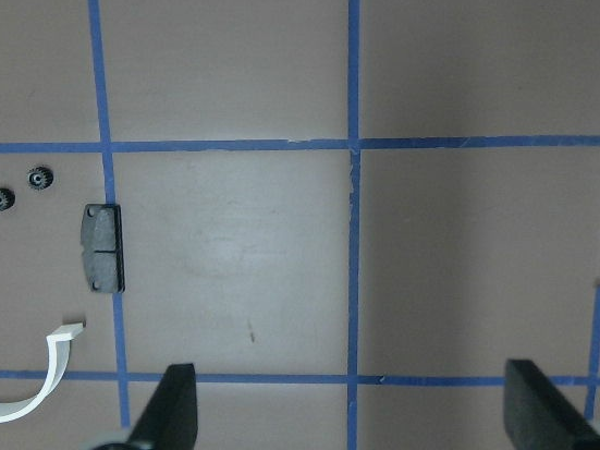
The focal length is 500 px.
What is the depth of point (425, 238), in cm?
47.7
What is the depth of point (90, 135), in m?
0.481
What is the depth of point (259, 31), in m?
0.463
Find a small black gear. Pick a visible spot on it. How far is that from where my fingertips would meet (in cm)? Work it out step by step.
Where the fingertips would meet: at (346, 371), depth ≈ 16.0 cm
Small black gear: at (39, 178), depth ≈ 48.3 cm
Ahead = object depth - fingertip depth = 48.3 - 16.0 = 32.3 cm
Right of the fingertips ≈ -26.9 cm
Down from the fingertips ≈ -6.9 cm
Distance = √(ahead² + right² + down²) = √(32.3² + (-26.9)² + (-6.9)²) = 42.6 cm
